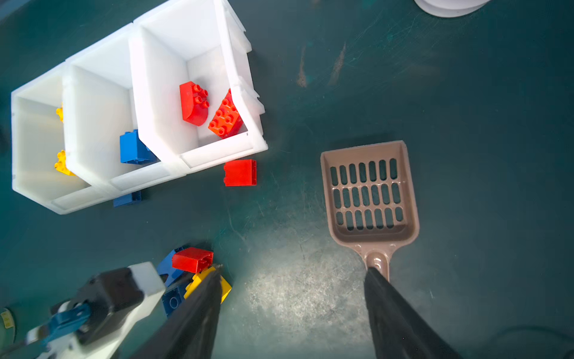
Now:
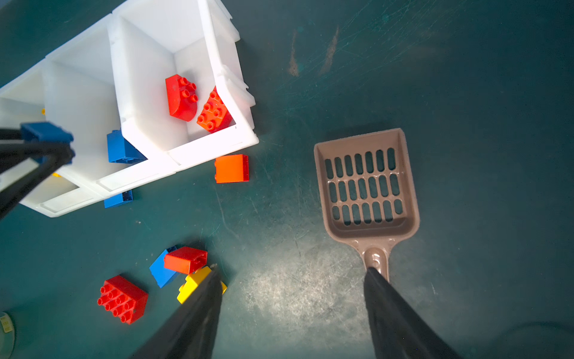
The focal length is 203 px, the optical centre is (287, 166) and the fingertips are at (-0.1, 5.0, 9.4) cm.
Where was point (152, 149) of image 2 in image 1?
[166, 152]
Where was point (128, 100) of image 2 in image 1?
[146, 105]
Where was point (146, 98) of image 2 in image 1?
[162, 103]
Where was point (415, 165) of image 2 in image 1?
[415, 175]
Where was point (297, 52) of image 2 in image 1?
[306, 65]
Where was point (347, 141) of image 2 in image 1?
[352, 151]
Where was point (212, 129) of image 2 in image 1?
[223, 134]
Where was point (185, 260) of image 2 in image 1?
[192, 260]
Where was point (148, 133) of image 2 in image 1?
[163, 137]
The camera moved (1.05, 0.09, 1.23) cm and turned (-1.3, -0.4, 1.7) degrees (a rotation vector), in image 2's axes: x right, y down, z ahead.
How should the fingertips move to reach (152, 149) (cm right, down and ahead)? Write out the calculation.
Match in image 1: (166, 152)
Lens distortion: small
Corrected for the turn = (166, 152) rotated by (1.3, 0.4, -1.7) degrees = (167, 151)
Parallax in x = 167 - 152 = 15 px
Pixels from centre = 167 - 287 = -120 px
Depth = (focal length * move right - pixels from centre * move ahead) / parallax = (203 * 1.05 - (-120) * 1.23) / 15 = (213.15 - (-147.6)) / 15 = 360.75 / 15 = 24.1 cm
Right of the camera ≈ -16.2 cm
Down from the camera ≈ -1.9 cm
Offset = (right, down, depth) - fingertips = (-16.2, -1.9, 24.1) - (-0.1, 5.0, 9.4) = (-16.1, -6.9, 14.7) cm
Would the fingertips close on that exact spot? no
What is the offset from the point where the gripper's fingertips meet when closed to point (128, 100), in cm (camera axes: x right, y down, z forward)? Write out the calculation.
Match in image 1: (146, 105)
Lens distortion: small, but non-square pixels can throw off triangulation
Depth by eye ≈ 22.0 cm
Right of the camera ≈ -17.4 cm
Down from the camera ≈ -6.7 cm
Offset = (right, down, depth) - fingertips = (-17.4, -6.7, 22.0) - (-0.1, 5.0, 9.4) = (-17.3, -11.7, 12.6) cm
Would the fingertips close on that exact spot? no
